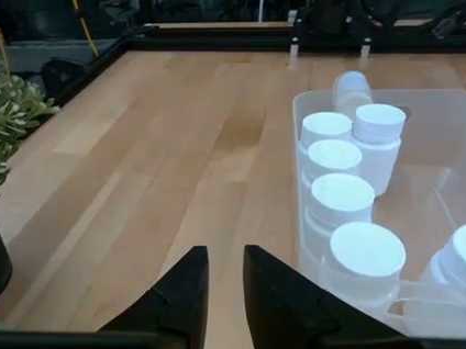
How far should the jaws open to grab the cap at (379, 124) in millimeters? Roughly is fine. approx. 35 millimeters
